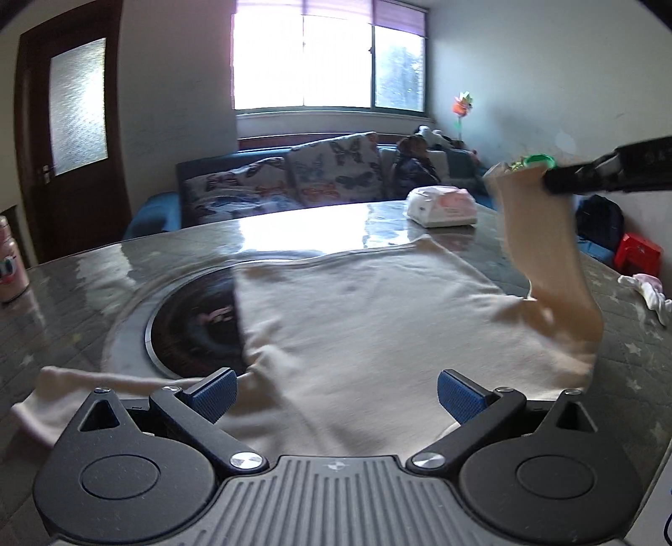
In this image, point (x=115, y=127) is behind the cream long-sleeved shirt at (x=370, y=328) by roughly 111.1 centimetres.
The grey table at (x=125, y=269) lies at roughly 41.5 centimetres from the camera.
In this photo, of the white tissue pack at (x=442, y=206) and the round black inset at (x=197, y=323), the more distant one is the white tissue pack.
Point (x=326, y=55) is at a depth of 230.0 centimetres.
The straight-line distance between the white tissue pack at (x=442, y=206) and the cream long-sleeved shirt at (x=370, y=328) is 35.5 centimetres.
